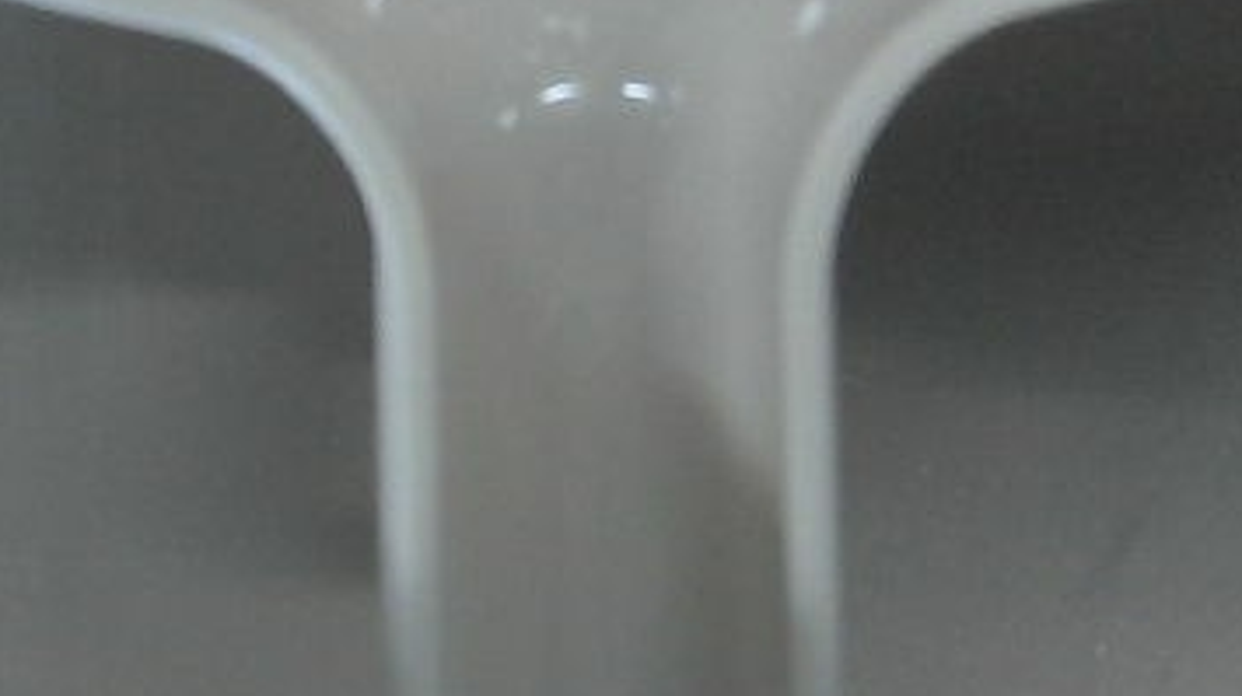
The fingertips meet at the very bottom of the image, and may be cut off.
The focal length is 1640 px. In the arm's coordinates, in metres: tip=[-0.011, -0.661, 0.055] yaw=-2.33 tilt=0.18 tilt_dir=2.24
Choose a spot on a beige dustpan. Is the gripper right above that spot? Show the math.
Beige dustpan: at (603, 501)
Where the gripper would land: (569, 679)
Gap right in the picture: about 0.003 m
Gap up in the picture: about 0.019 m
Picture right, in the arm's axes = (cos(yaw), sin(yaw)) = (cos(-2.33), sin(-2.33)) = (-0.688, -0.725)
Picture up, in the arm's axes = (-sin(yaw), cos(yaw)) = (0.725, -0.688)
Move = gap right * picture right + gap up * picture up = 0.003 * (-0.688, -0.725) + 0.019 * (0.725, -0.688) = (0.012, -0.015) m
Target = tip + move = (-0.011, -0.661) + (0.012, -0.015) = (0.001, -0.676) m
Distance to move = sqrt(0.012^2 + (-0.015)^2) = 0.019 m
Lined up (within 0.02 m)? 0.019 < 0.02, so yes
